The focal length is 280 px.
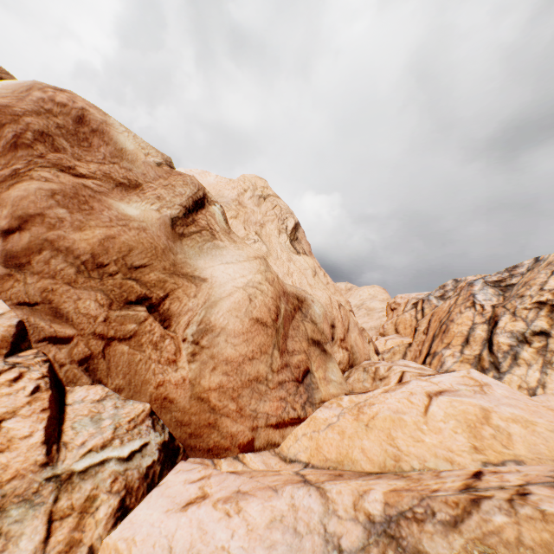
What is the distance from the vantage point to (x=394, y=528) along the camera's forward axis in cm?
468

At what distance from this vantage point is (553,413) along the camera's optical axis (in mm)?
7445

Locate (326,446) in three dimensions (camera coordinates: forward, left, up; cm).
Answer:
(888, -159, -542)

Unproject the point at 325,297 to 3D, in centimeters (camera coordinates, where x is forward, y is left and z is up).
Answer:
(1684, -297, -124)

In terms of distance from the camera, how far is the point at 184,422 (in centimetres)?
862

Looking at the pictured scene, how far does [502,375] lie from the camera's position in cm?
1711

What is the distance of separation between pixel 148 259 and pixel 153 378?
377 cm

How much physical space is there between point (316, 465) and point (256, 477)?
2020mm

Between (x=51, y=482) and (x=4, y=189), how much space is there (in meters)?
8.21

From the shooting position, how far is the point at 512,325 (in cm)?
1773

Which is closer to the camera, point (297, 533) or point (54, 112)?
point (297, 533)

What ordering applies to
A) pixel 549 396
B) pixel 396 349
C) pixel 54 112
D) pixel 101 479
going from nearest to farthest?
pixel 101 479
pixel 549 396
pixel 54 112
pixel 396 349

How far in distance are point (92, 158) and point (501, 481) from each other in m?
14.5

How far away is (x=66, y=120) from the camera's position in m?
10.2

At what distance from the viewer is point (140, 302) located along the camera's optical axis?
858 centimetres

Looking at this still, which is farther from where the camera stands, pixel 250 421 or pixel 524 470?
pixel 250 421

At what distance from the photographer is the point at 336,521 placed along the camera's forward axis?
5.36 meters

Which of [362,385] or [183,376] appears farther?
[362,385]

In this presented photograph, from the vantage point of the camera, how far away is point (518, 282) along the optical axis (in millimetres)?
21656

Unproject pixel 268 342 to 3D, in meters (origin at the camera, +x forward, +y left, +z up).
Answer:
(9.70, 0.29, -2.29)

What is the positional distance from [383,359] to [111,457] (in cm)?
1984

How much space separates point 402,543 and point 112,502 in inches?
231

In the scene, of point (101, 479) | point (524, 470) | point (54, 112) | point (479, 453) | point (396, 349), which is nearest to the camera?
point (524, 470)
